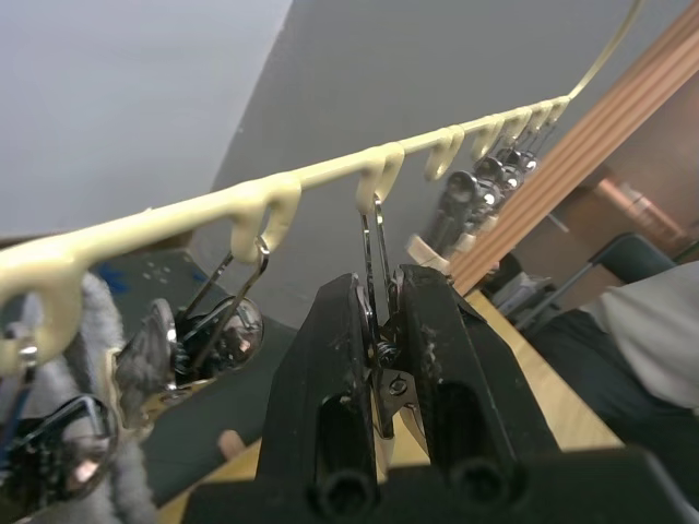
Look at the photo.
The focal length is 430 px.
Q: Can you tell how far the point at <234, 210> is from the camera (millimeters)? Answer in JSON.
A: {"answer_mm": 84}
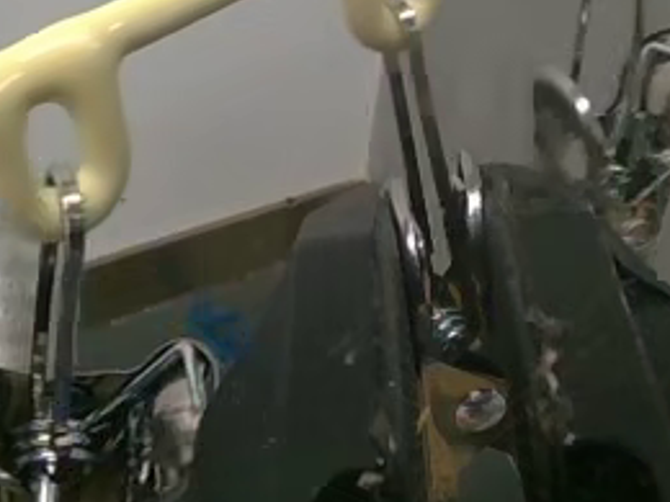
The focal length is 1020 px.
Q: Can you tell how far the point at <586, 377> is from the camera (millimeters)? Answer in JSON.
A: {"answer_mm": 69}
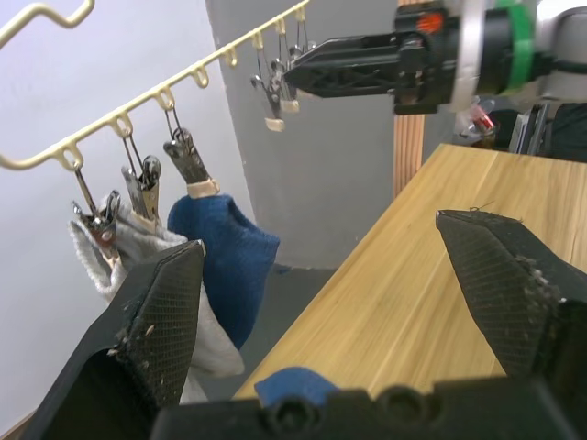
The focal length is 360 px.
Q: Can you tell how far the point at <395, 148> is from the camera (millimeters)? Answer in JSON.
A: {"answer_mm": 563}
